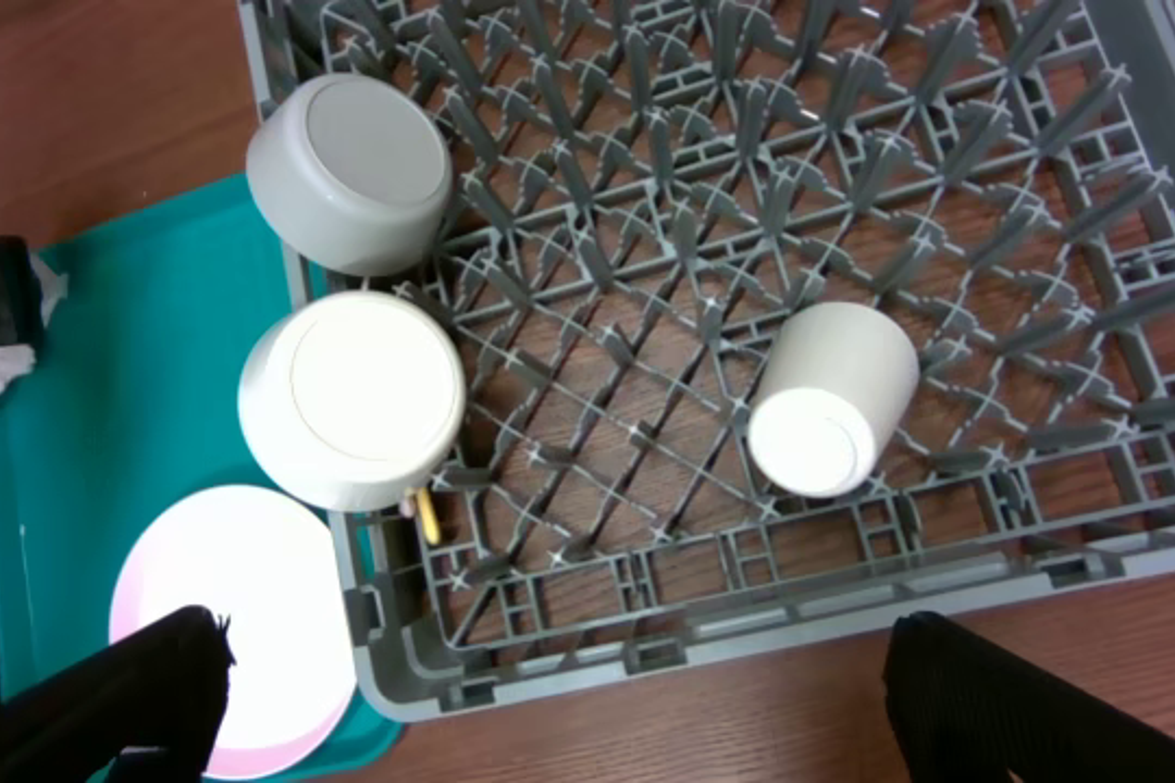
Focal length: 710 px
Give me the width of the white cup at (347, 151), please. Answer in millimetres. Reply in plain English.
The width across the white cup at (347, 151) works out to 103 millimetres.
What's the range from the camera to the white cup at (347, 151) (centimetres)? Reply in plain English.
In camera coordinates, the white cup at (347, 151) has a depth of 37.6 centimetres.
